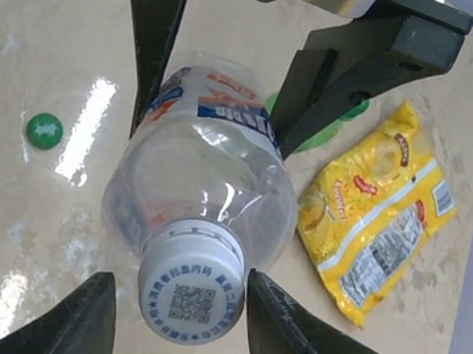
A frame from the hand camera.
To stop the yellow snack packet at pixel x=374, y=205 from being pushed sideways into the green cap at pixel x=44, y=130, which side of the yellow snack packet at pixel x=374, y=205 should a stopper go on, right or left, as the camera sees it?
(1) right (2) left
=> (2)
Suppose a lens blur is added that grows stronger with distance from the camera. Which of the white cap at pixel x=193, y=259 or the yellow snack packet at pixel x=374, y=205 would be less blurred?
(1) the yellow snack packet (2) the white cap
=> (2)
In a photo editor, should I drag the yellow snack packet at pixel x=374, y=205 right or left to bring it horizontally closer to the green cap at pixel x=44, y=130?
(1) left (2) right
=> (1)
If both were moved onto an empty tray, which would take up less of its surface, the white cap at pixel x=193, y=259 or the yellow snack packet at pixel x=374, y=205?
(1) the yellow snack packet (2) the white cap
=> (2)
Would the white cap at pixel x=193, y=259 need a longer hook than the yellow snack packet at pixel x=374, y=205 to pull it in to the camera?
(1) no (2) yes
=> (1)
If only a small patch of counter is free, is the white cap at pixel x=193, y=259 the worse one to put there rather than the yellow snack packet at pixel x=374, y=205?
(1) yes (2) no
=> (2)
